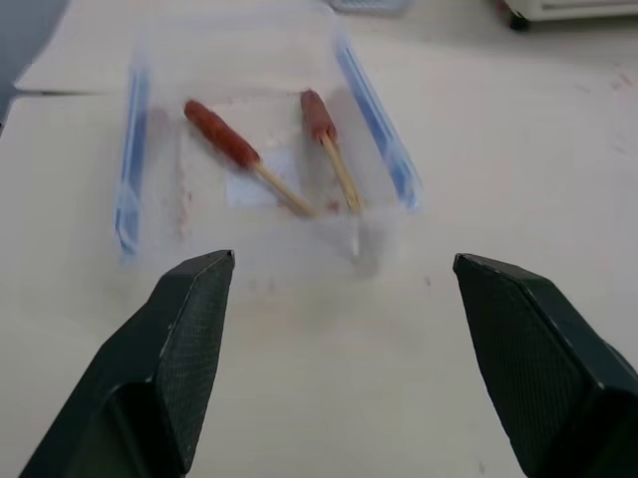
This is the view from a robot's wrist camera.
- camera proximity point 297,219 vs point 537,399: point 537,399
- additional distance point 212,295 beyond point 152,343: 0.024 m
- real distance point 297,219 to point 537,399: 0.179 m
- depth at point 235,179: 0.254 m
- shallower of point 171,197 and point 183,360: point 183,360
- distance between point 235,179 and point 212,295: 0.179 m
